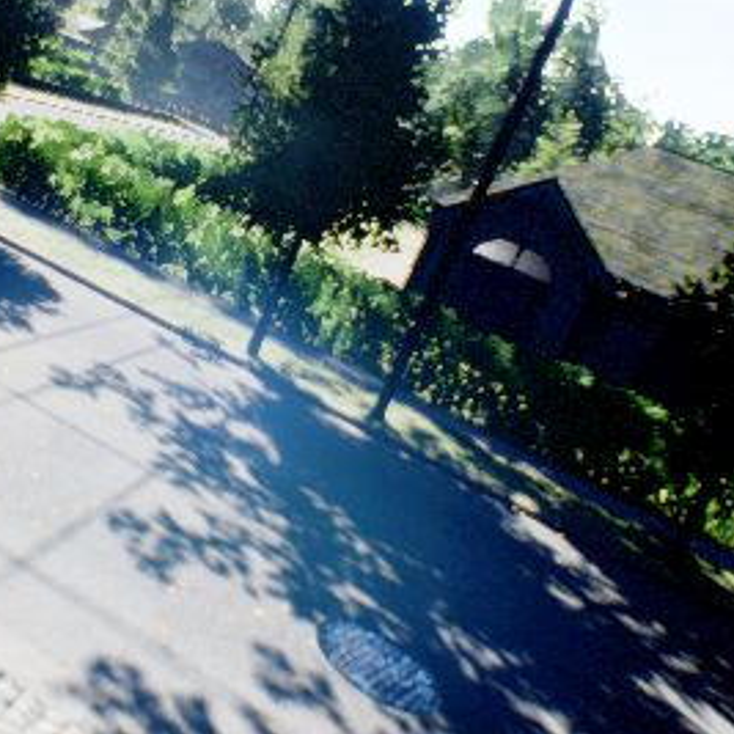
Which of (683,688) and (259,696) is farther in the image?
(683,688)

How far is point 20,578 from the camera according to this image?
686cm

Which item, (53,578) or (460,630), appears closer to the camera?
(53,578)

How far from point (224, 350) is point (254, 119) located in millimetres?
3925

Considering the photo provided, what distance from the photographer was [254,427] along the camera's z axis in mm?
12466

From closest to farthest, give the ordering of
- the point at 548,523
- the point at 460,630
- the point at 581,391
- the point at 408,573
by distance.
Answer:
1. the point at 460,630
2. the point at 408,573
3. the point at 548,523
4. the point at 581,391

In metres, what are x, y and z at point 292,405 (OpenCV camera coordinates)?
(-1.25, 0.54, 14.23)

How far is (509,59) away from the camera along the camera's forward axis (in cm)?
7920

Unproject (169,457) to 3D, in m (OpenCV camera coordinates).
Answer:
(-2.32, 1.02, 10.22)

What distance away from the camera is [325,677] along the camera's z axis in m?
7.85

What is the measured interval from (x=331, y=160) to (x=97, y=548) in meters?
8.02

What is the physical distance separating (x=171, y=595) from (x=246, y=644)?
725 millimetres

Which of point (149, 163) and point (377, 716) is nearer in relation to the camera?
point (377, 716)

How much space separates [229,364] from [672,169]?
20.7 m

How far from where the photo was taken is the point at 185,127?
73.1 metres

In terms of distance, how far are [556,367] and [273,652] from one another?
10700 millimetres

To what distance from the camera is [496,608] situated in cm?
1081

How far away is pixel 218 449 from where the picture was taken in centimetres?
1114

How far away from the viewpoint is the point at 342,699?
303 inches

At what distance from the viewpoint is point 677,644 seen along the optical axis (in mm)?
12519

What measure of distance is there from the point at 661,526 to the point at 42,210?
13.5 meters

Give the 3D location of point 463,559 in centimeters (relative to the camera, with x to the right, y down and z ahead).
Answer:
(102, 221, 1169)

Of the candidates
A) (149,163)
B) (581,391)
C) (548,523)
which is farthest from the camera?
(149,163)
